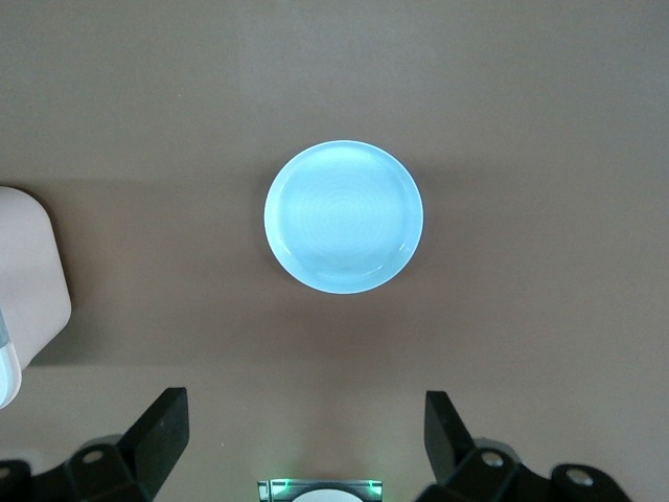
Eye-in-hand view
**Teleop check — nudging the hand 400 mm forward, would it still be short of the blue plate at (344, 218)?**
No

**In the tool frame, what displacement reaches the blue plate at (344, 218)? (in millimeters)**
right by 22, up by 63 and forward by 330

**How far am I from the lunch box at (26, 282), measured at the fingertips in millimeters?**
413

